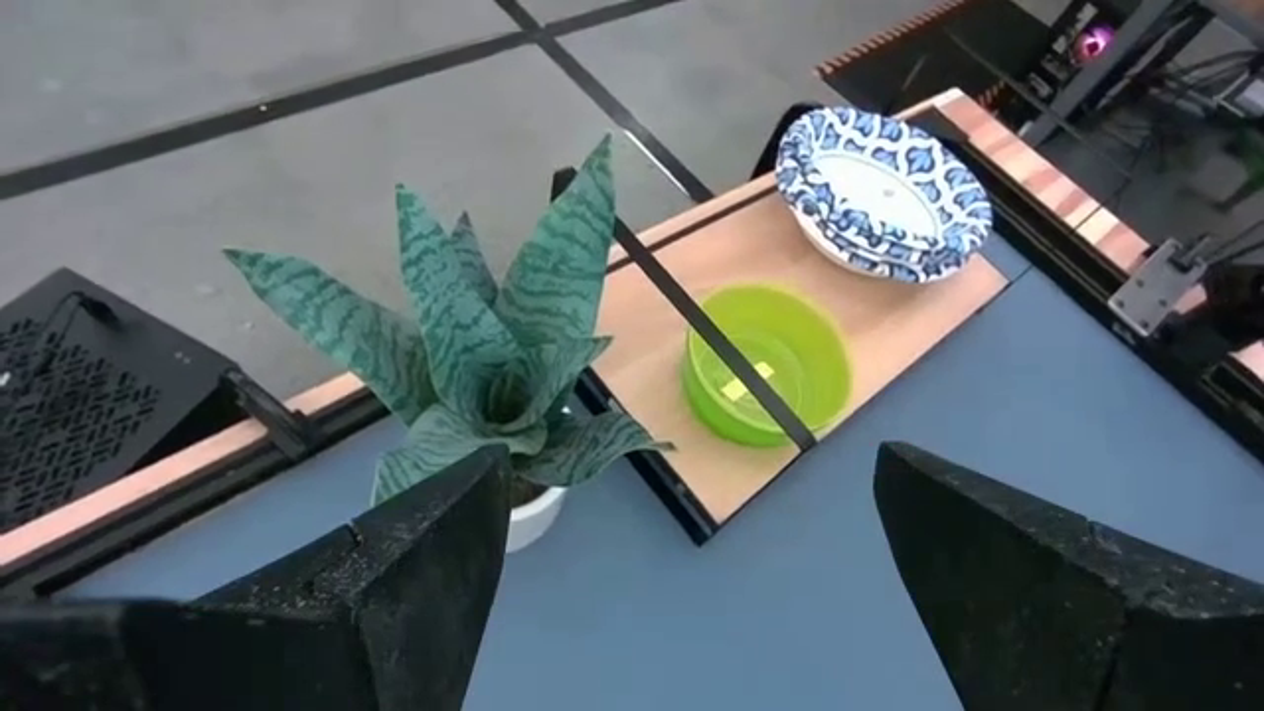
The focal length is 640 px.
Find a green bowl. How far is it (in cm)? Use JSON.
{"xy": [783, 334], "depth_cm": 50.2}
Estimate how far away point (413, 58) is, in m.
2.039
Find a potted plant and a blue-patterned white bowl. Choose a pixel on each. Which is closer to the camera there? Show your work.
Potted plant: pixel (471, 366), depth ≈ 30.7 cm
Blue-patterned white bowl: pixel (889, 200), depth ≈ 65.4 cm
Compare the depths: 30.7 < 65.4
Answer: potted plant
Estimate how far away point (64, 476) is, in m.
0.621
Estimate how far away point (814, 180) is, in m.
0.546
